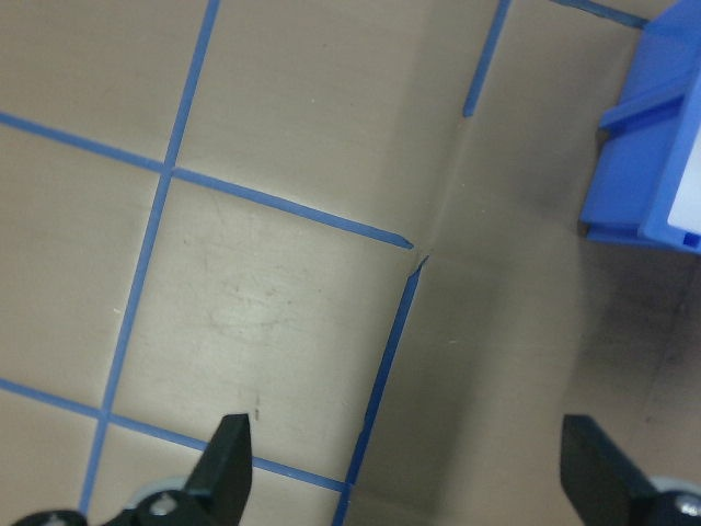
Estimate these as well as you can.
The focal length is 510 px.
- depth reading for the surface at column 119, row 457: 479 mm.
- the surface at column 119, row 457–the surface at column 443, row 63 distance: 467 mm.
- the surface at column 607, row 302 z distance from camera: 452 mm.
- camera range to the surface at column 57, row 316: 469 mm.
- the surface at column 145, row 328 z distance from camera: 467 mm.
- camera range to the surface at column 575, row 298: 452 mm.
